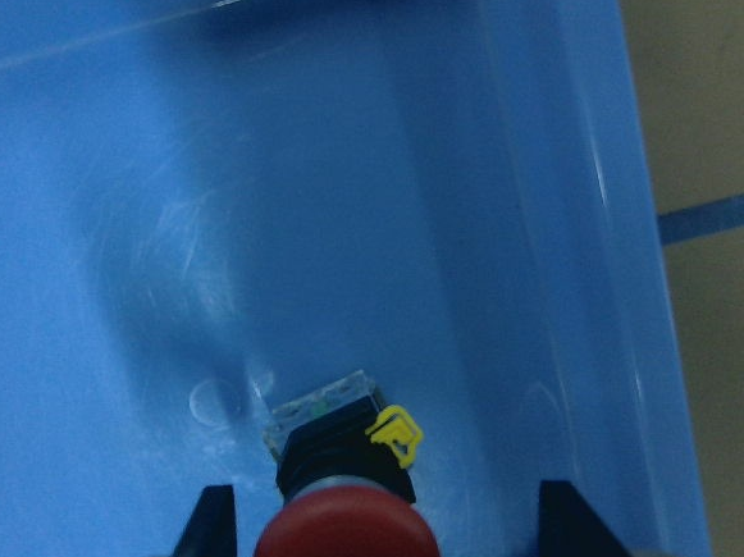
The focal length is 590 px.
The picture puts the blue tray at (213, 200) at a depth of 17.4 centimetres.
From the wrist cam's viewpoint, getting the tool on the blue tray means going up.
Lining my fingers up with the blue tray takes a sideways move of 4.9 centimetres left.
